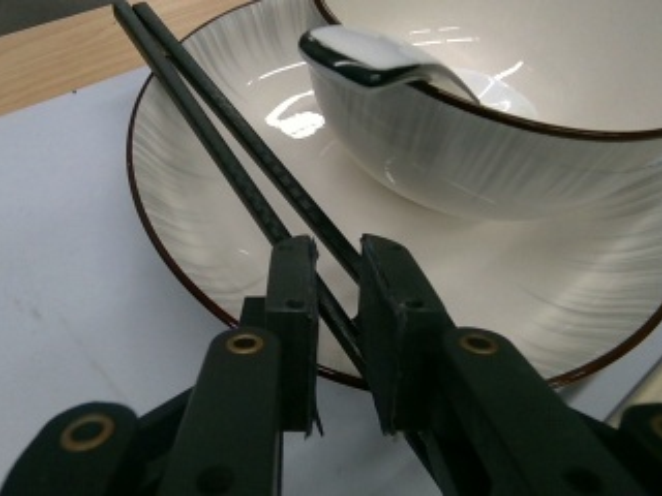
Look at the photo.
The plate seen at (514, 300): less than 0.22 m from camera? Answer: Yes.
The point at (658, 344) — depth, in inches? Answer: 6.0 in.
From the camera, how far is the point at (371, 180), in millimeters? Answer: 170 mm.
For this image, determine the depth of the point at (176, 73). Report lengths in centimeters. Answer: 14.9 cm.
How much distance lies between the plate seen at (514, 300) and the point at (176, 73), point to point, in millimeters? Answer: 134 mm.
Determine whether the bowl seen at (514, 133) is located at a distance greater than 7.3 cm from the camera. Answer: Yes.
